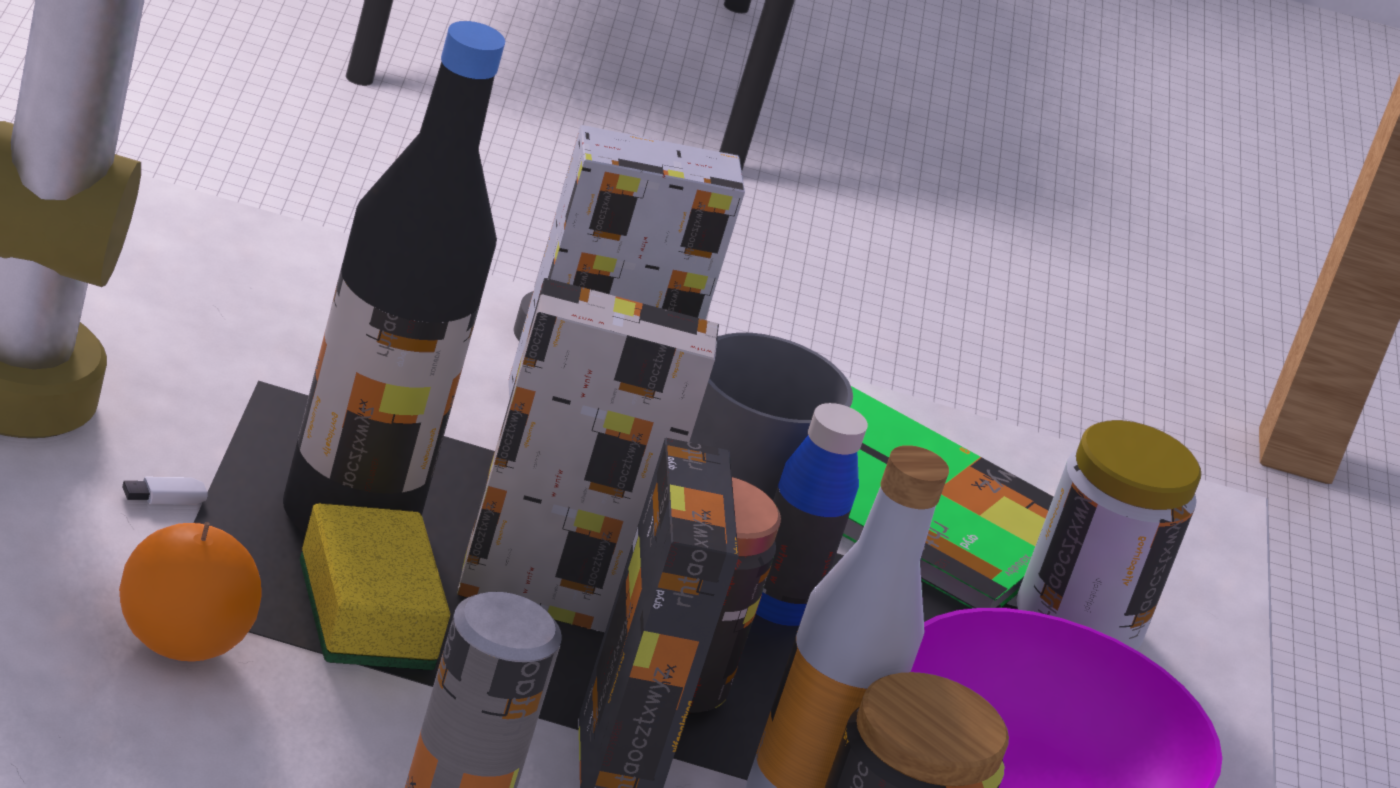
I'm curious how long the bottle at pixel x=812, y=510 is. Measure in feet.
It's 0.4 ft long.
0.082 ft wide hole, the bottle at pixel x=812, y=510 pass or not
no
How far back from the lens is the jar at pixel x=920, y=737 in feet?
Close to 6.5 ft.
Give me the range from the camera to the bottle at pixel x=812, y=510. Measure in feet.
Maybe 7.3 ft.
